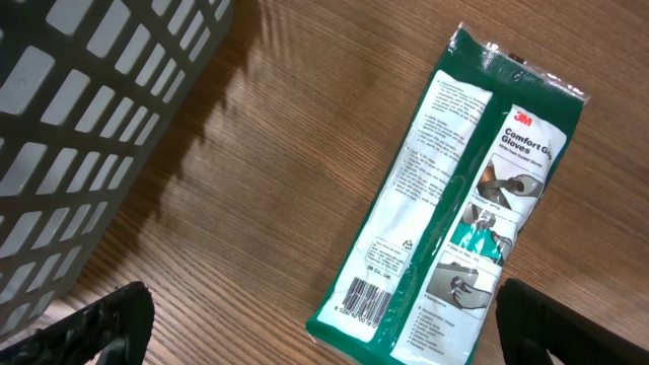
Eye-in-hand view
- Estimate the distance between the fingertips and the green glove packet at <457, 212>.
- about 21.6cm
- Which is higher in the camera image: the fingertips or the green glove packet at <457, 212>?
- the green glove packet at <457, 212>
